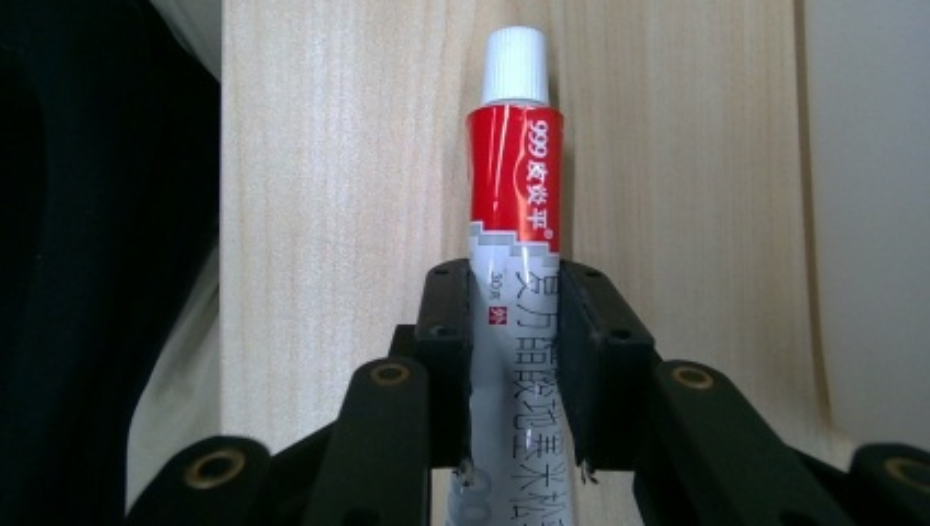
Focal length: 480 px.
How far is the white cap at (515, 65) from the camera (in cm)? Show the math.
Actual size ≈ 1.1 cm
Opposite edges: (485, 65), (545, 65)
Apparent size = 545 − 485 = 60 px
Distance from the camera = focal length × actual size / apparent size = 480 × 1.1 / 60 = 8.8 cm
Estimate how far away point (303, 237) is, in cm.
11.9
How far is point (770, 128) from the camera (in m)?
0.117
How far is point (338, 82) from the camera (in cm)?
12.0
